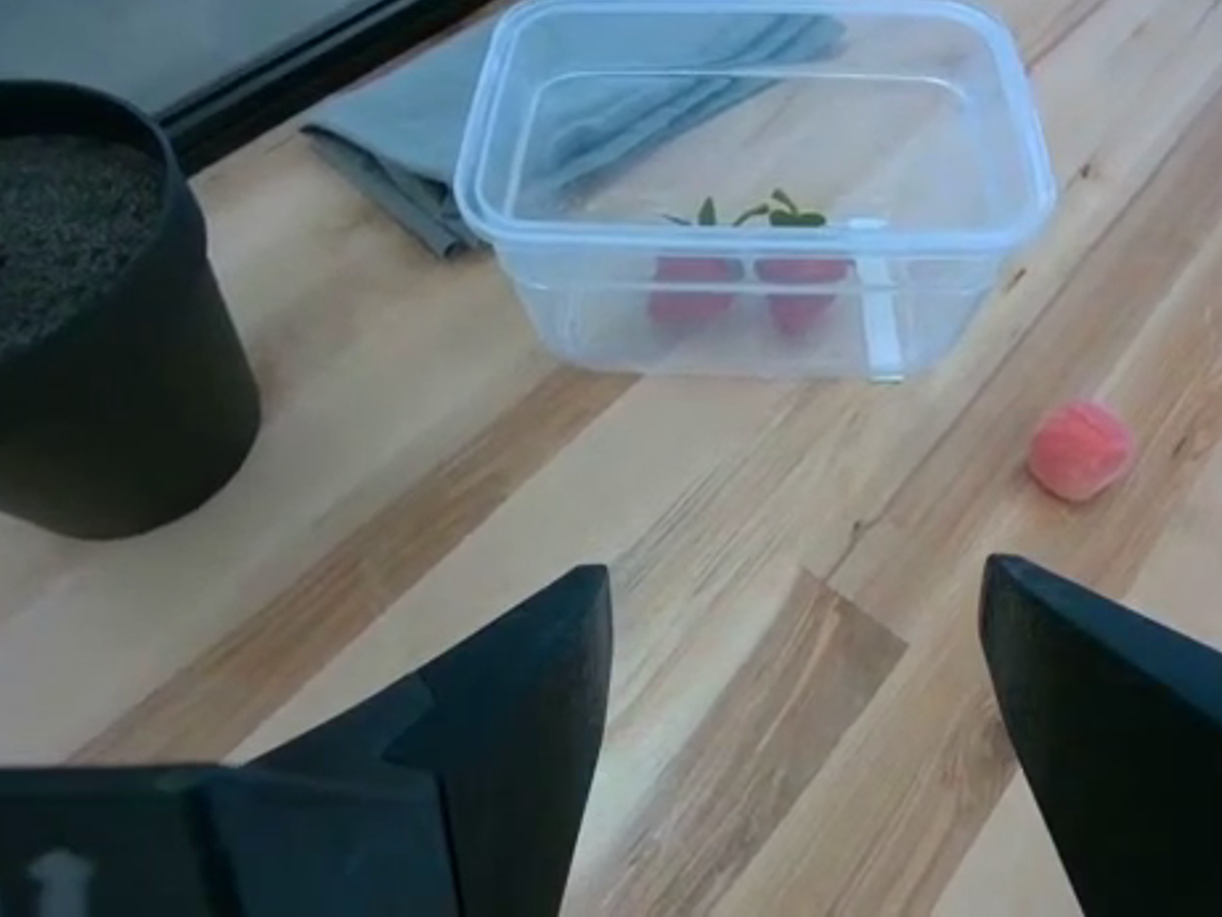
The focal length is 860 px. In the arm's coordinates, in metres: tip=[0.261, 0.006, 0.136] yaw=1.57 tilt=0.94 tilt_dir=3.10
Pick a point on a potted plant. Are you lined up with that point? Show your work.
Potted plant: pixel (54, 372)
Going straight down, the gripper lands at: (719, 826)
Gap right in the picture ≈ -0.168 m
Gap up in the picture ≈ 0.087 m
Picture right, in the arm's axes = (cos(yaw), sin(yaw)) = (cos(1.57), sin(1.57)) = (0.001, 1.000)
Picture up, in the arm's axes = (-sin(yaw), cos(yaw)) = (-1.000, 0.001)
Move = gap right × picture right + gap up × picture up = -0.168 × (0.001, 1.000) + 0.087 × (-1.000, 0.001) = (-0.087, -0.168) m
Goal = tip + move = (0.261, 0.006) + (-0.087, -0.168) = (0.174, -0.162) m
Distance to move = √((-0.087)² + (-0.168)²) = 0.189 m
Lined up (within 0.02 m)? 0.189 ≥ 0.02, so no
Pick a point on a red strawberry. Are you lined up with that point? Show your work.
Red strawberry: pixel (679, 308)
Going straight down, the gripper lands at: (719, 826)
Gap right in the picture ≈ -0.015 m
Gap up in the picture ≈ 0.141 m
Picture right, in the arm's axes = (cos(yaw), sin(yaw)) = (cos(1.57), sin(1.57)) = (0.001, 1.000)
Picture up, in the arm's axes = (-sin(yaw), cos(yaw)) = (-1.000, 0.001)
Move = gap right × picture right + gap up × picture up = -0.015 × (0.001, 1.000) + 0.141 × (-1.000, 0.001) = (-0.141, -0.015) m
Goal = tip + move = (0.261, 0.006) + (-0.141, -0.015) = (0.120, -0.009) m
Distance to move = √((-0.141)² + (-0.015)²) = 0.142 m
Lined up (within 0.02 m)? 0.142 ≥ 0.02, so no
